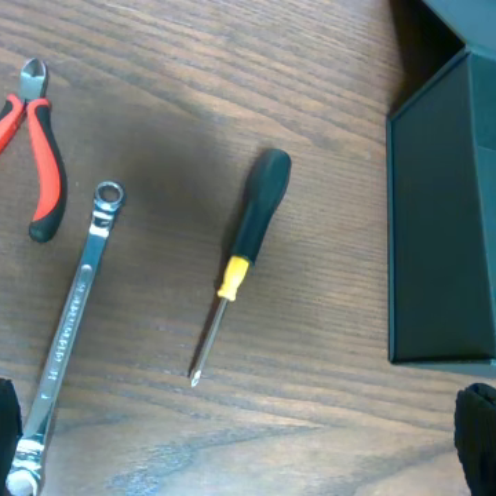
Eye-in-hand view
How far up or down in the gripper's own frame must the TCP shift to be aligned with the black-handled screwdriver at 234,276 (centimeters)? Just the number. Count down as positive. 5.2
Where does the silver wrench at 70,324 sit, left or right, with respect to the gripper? left
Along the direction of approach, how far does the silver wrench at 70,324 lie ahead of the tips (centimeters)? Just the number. 11.5
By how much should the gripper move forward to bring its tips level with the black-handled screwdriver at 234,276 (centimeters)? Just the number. 14.8
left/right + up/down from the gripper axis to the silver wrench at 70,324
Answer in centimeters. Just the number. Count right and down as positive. -8.4, 6.1
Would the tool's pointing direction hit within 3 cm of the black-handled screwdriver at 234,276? No
